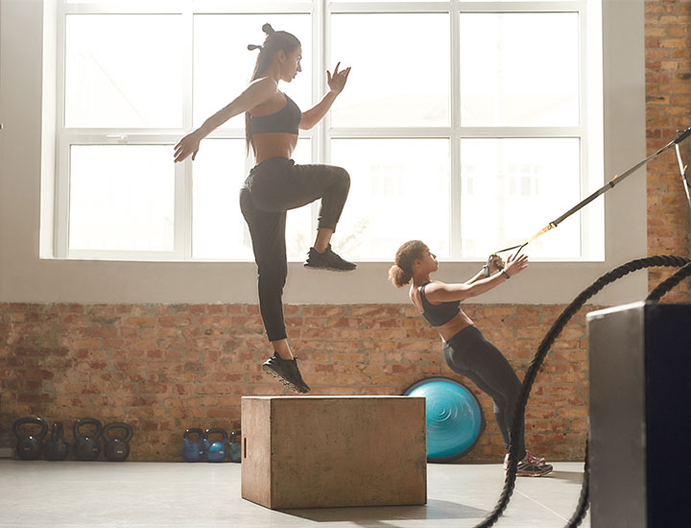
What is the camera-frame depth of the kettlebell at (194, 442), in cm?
646.5
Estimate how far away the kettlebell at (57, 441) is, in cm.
639.8
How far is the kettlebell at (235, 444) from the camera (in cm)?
645.3
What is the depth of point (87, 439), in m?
6.434
